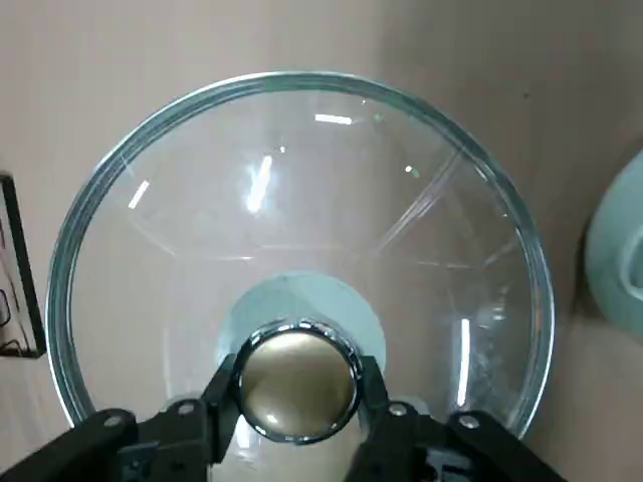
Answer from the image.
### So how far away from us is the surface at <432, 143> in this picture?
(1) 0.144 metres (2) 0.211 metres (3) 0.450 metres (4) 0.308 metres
(4) 0.308 metres

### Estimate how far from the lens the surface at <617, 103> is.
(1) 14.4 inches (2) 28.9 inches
(1) 14.4 inches

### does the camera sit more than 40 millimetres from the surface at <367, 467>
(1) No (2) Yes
(2) Yes

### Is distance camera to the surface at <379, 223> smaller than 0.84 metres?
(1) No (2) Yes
(2) Yes

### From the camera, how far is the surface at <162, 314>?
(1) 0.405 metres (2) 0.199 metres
(1) 0.405 metres

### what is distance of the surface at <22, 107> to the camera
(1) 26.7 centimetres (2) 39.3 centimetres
(2) 39.3 centimetres

